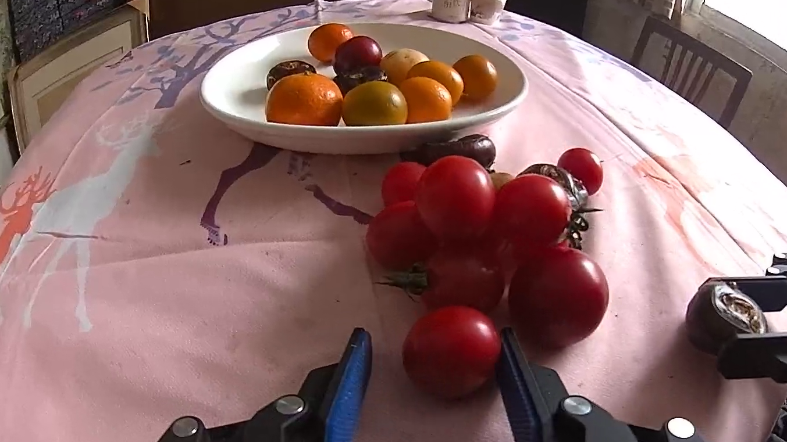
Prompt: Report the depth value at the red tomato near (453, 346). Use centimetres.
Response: 10.3 cm

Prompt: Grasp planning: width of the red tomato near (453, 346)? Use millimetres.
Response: 31 mm

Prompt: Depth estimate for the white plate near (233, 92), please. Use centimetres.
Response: 23.7 cm

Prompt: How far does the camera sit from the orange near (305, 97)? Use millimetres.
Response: 173 mm

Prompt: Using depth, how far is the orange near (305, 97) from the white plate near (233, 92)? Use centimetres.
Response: 12.0 cm

